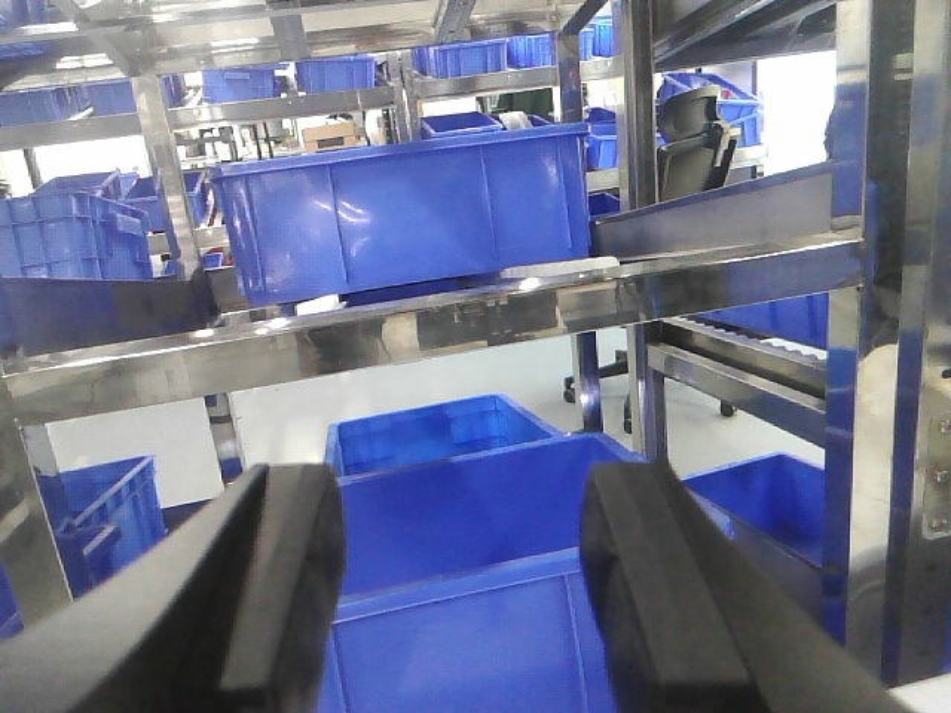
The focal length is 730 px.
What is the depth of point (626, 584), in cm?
8.5
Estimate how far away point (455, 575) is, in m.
0.585
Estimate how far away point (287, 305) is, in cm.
90.6
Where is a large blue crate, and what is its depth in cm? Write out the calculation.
Location: (378, 216)
Edges: (231, 236), (586, 193)
Apparent size = √((586 - 231)² + (236 - 193)²) = 358 px
Actual size ≈ 43.6 cm
Distance from the camera = focal length · actual size / apparent size = 730 · 43.6 / 358 = 88.9 cm
